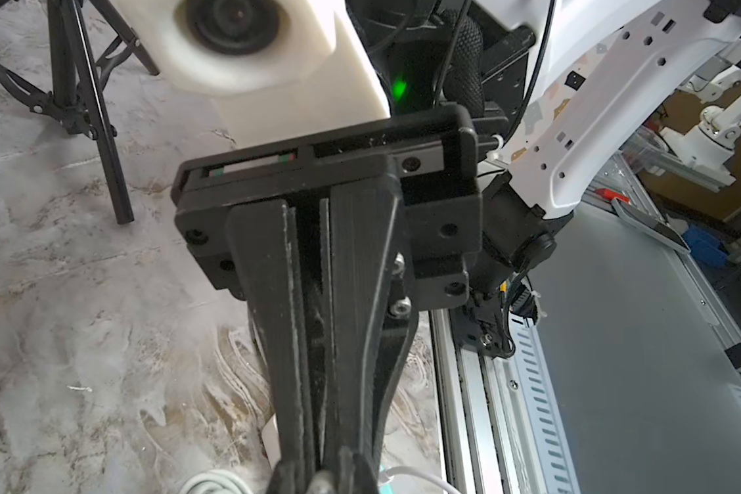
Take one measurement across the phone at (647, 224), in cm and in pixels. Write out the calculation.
Actual size ≈ 16.4 cm
Edges: (612, 204), (688, 247)
Size in the image = √((688 − 612)² + (247 − 204)²) = 87 px
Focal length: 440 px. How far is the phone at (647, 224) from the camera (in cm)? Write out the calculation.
Distance = focal length × actual size / size in the image = 440 × 16.4 / 87 = 82.9 cm
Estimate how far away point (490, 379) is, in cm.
47.6
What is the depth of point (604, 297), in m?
0.661
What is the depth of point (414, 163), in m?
0.140
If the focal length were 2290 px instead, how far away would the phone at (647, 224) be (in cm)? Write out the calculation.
Distance = focal length × actual size / size in the image = 2290 × 16.4 / 87 = 431.7 cm
